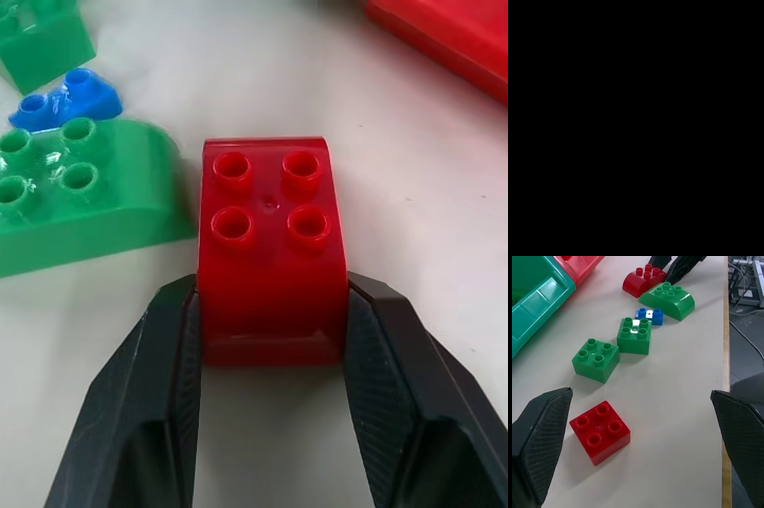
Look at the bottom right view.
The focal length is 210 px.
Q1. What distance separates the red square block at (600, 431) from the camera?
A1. About 0.143 meters.

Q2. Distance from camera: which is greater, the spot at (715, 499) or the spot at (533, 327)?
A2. The spot at (533, 327).

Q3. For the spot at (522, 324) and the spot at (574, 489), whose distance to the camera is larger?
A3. The spot at (522, 324).

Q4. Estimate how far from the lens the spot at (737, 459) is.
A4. About 0.083 meters.

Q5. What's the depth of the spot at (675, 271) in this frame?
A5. About 0.292 meters.

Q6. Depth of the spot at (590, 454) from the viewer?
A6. About 0.133 meters.

